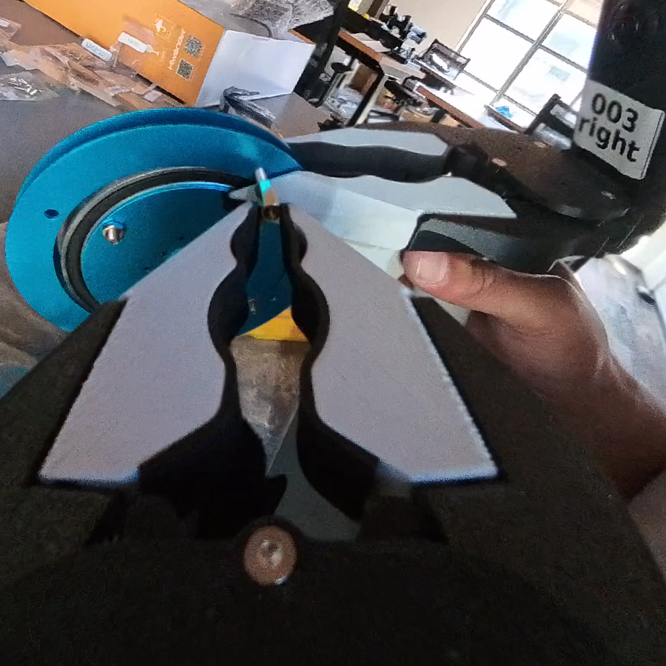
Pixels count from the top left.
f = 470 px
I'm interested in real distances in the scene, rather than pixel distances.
### Between point (404, 623) and point (450, 599), how far is it?
The direct distance between point (450, 599) and point (404, 623) works out to 0.006m.

### Estimate the extra distance from the camera to point (197, 300) compared with point (610, 649).
Relative to point (610, 649), point (197, 300) is further back by 0.036m.

### Which is closer to the camera if you compare point (404, 623) and point (118, 358)?
Of point (118, 358) and point (404, 623), the one nearer the lens is point (404, 623).

### depth from camera for point (450, 599)
The picture puts point (450, 599) at a depth of 0.056m.

### which one closer to camera, point (532, 499) or point (518, 249)?
Of point (532, 499) and point (518, 249), the one in front from the camera's view is point (532, 499).

### How much distance lies between point (118, 358) and point (518, 249), point to point?
The distance separating point (118, 358) and point (518, 249) is roughly 0.137m.

